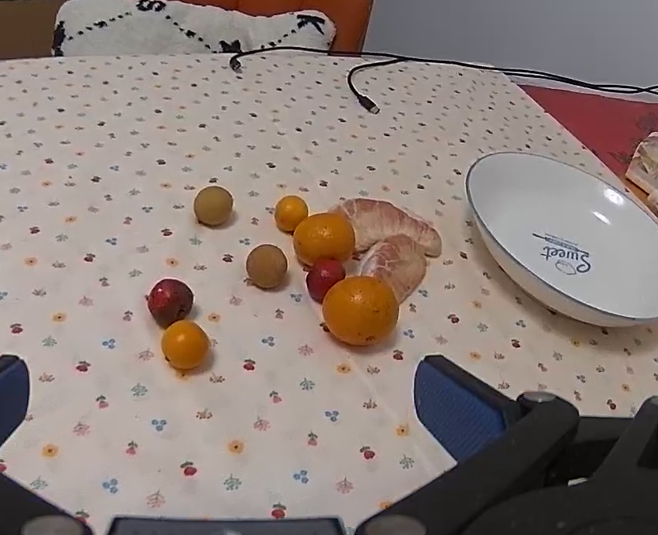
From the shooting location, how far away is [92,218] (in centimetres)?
37.2

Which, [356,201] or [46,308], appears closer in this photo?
[46,308]

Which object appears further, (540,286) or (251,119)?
(251,119)

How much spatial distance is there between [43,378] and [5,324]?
0.044 meters

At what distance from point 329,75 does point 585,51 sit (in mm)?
824

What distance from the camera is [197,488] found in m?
0.253

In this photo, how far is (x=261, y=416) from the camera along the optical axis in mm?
292

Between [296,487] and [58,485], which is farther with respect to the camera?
[296,487]

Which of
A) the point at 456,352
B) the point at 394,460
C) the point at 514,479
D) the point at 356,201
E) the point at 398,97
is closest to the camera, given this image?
the point at 514,479

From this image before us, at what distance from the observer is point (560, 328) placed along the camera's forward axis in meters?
0.397

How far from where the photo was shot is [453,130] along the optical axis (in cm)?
60.3

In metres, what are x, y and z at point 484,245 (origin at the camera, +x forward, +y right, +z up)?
(0.453, 0.124, 0.016)

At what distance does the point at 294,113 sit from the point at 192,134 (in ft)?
0.377

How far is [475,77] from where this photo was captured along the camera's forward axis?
74.5 centimetres

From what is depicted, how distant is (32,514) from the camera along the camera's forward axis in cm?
6.0

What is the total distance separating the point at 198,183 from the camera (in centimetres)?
43.0

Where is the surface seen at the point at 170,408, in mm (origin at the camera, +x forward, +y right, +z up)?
(281, -78, -72)

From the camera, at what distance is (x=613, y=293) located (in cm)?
43.6

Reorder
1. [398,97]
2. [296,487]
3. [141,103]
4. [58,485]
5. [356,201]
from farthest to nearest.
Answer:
[398,97] > [141,103] > [356,201] > [296,487] > [58,485]

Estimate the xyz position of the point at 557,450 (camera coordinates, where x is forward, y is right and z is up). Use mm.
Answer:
(87, 38, -30)

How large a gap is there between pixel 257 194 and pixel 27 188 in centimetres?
17.2

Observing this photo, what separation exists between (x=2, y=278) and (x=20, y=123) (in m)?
0.199

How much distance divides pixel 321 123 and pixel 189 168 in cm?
15.9
